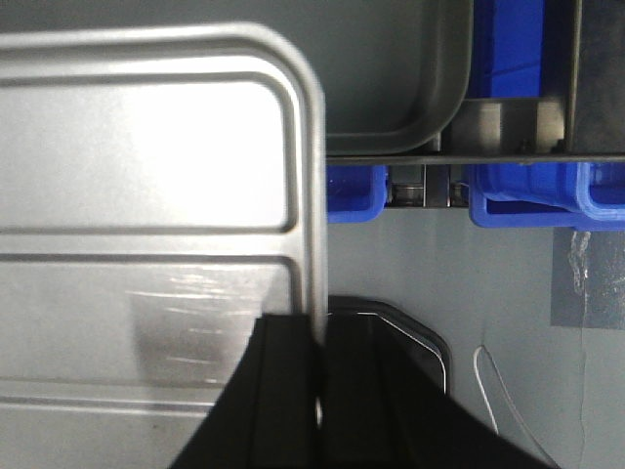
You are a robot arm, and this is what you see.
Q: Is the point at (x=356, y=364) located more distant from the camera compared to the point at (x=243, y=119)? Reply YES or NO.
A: NO
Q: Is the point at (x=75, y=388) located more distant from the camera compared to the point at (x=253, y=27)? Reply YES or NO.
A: YES
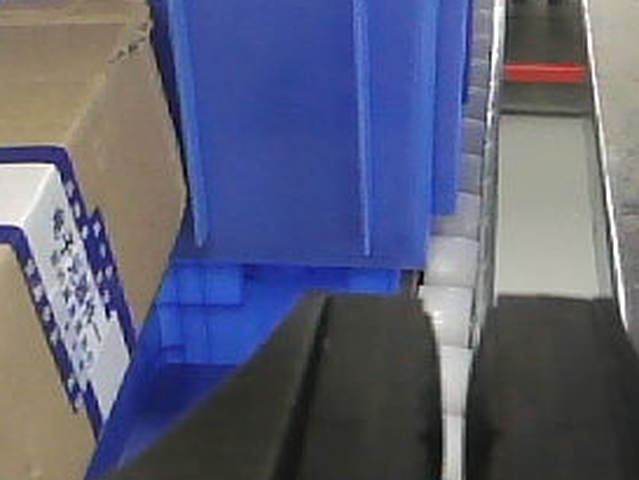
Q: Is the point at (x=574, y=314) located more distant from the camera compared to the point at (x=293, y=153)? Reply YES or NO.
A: NO
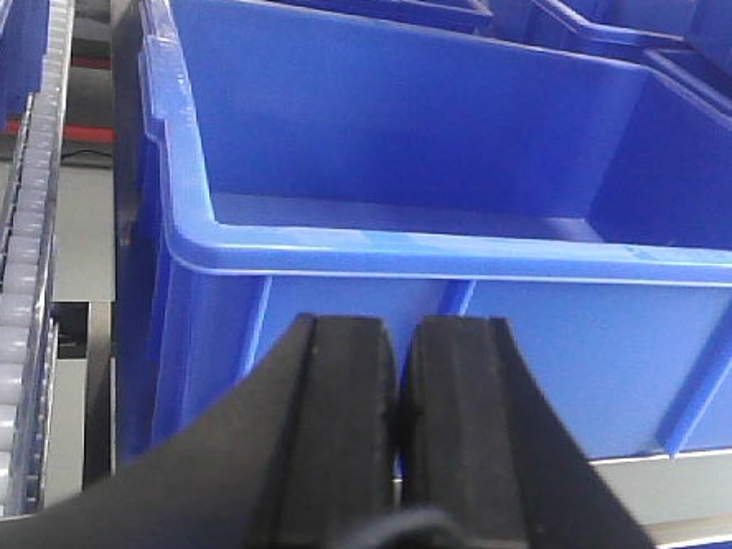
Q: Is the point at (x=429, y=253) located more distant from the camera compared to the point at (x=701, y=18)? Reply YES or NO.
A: NO
